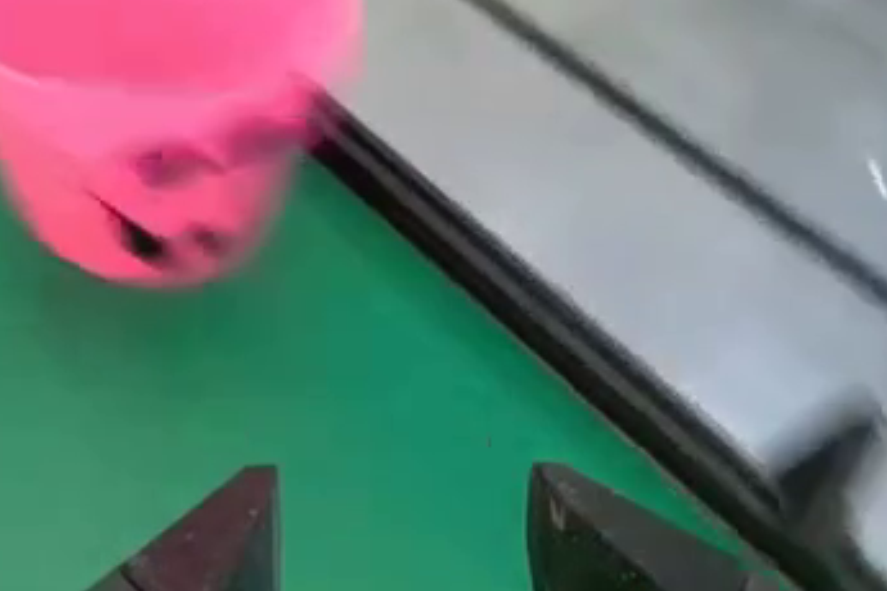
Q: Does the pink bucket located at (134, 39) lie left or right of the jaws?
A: Left
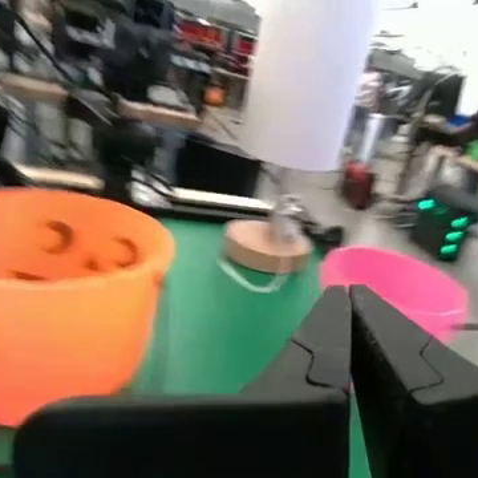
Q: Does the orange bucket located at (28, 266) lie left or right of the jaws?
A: Left
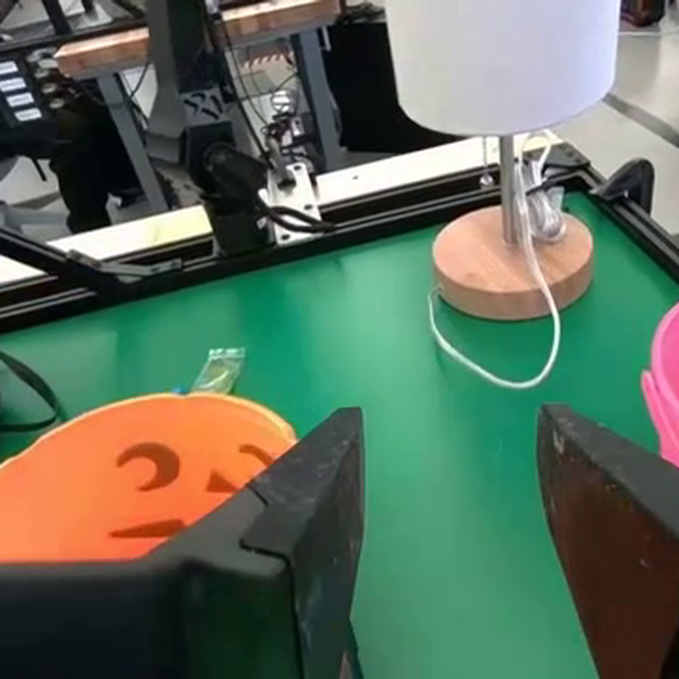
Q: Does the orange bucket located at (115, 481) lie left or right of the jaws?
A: Left
